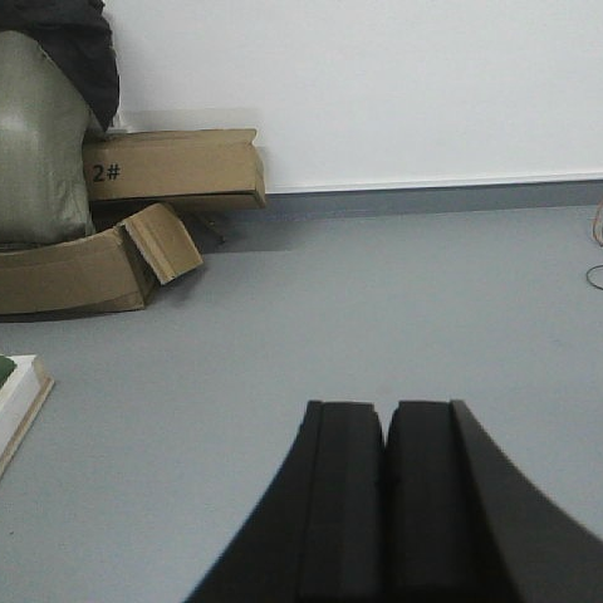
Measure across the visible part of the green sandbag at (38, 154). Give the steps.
Real size ≈ 54.7 cm
Opposite edges: (38, 47), (38, 243)
Size in pixels = 243 - 47 = 196 px
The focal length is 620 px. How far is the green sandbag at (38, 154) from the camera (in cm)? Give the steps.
Depth = focal length * real size / size in pixels = 620 * 54.7 / 196 = 173.0 cm
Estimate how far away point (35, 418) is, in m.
1.447
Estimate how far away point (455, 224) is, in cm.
224.4
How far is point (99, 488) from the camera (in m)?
1.270
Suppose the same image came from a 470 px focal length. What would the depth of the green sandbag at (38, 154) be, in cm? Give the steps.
Depth = focal length * real size / size in pixels = 470 * 54.7 / 196 = 131.2 cm
